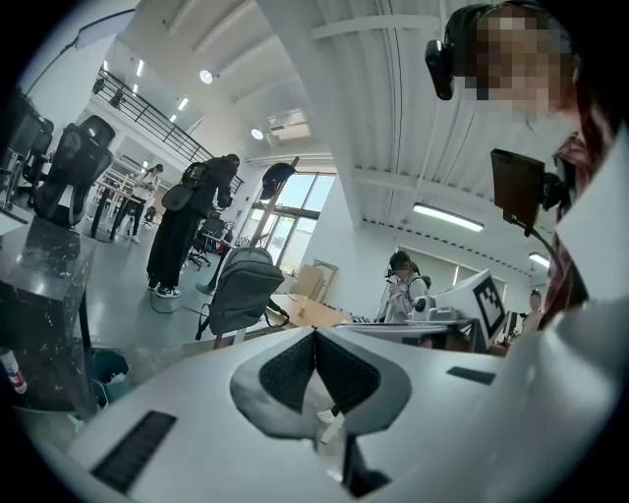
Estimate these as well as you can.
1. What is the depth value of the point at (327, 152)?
4.50 meters
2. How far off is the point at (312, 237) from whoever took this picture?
4.42 meters
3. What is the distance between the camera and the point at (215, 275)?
2.00 meters
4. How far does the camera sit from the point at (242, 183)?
6.34 meters
